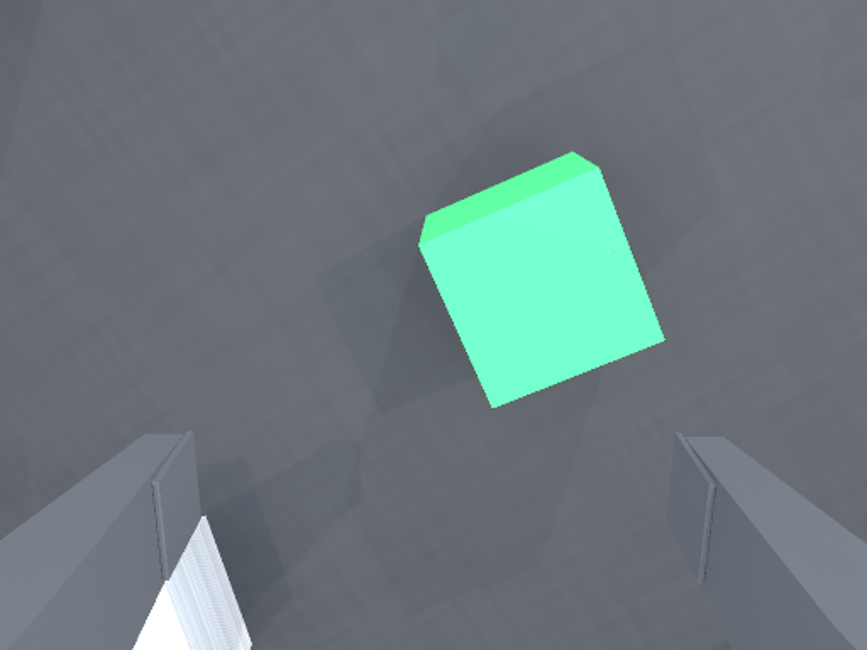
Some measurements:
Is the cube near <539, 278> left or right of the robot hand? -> right
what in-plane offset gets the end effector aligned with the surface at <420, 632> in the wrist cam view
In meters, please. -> 0.005 to the left; 0.115 down
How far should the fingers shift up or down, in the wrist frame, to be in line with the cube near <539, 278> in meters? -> 0.021 up
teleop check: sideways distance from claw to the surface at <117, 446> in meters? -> 0.102 to the left
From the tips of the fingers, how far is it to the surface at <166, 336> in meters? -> 0.136
